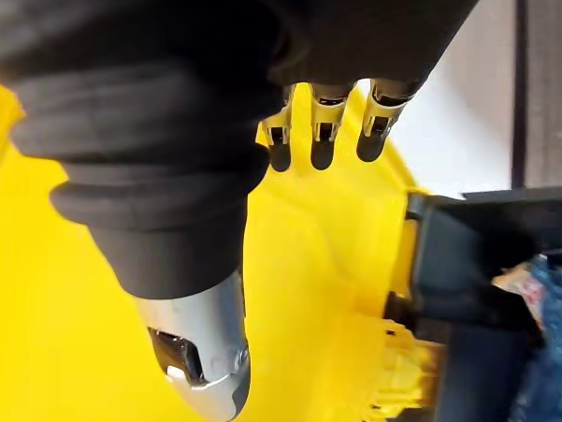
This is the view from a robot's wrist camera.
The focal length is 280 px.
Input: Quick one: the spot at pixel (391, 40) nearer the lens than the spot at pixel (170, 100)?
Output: no
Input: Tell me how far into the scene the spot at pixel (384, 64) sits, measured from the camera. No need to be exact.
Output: 75 mm
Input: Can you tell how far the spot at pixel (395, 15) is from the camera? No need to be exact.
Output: 56 mm
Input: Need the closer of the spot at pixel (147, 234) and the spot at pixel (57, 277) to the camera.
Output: the spot at pixel (147, 234)
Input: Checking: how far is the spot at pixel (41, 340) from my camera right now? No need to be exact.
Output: 145 mm
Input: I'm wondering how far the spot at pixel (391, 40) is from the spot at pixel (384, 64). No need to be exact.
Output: 11 mm
